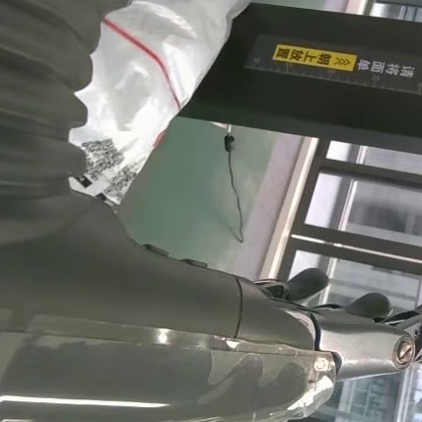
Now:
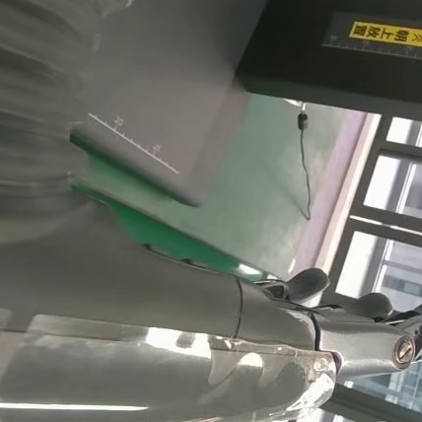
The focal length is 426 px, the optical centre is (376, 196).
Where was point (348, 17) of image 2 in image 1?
[271, 40]
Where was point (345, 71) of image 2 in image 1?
[268, 94]
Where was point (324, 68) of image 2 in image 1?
[247, 91]
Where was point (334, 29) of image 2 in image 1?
[257, 51]
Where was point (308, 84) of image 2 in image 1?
[230, 107]
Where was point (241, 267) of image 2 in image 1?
hidden
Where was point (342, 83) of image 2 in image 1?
[265, 106]
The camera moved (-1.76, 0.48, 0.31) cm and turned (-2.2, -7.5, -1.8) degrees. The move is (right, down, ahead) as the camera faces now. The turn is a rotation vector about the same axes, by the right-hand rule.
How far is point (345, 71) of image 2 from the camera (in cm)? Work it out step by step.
Match in image 1: (268, 94)
Lens distortion: small
Without the rotation = (268, 94) rotated by (2.2, 7.5, 1.8) degrees = (328, 77)
Parallax in x = 328 - 345 = -17 px
Pixels from centre = 328 - 376 = -48 px
Depth = (focal length * move right - pixels from centre * move ahead) / parallax = (426 * (-1.76) - (-48) * 0.31) / (-17) = (-749.76 - (-14.88)) / (-17) = -734.88 / (-17) = 43.2 cm
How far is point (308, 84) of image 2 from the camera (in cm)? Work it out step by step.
Match in image 1: (230, 107)
Lens distortion: small
Without the rotation = (230, 107) rotated by (2.2, 7.5, 1.8) degrees = (292, 90)
Parallax in x = 292 - 308 = -16 px
Pixels from centre = 292 - 376 = -84 px
Depth = (focal length * move right - pixels from centre * move ahead) / parallax = (426 * (-1.76) - (-84) * 0.31) / (-16) = (-749.76 - (-26.04)) / (-16) = -723.72 / (-16) = 45.2 cm
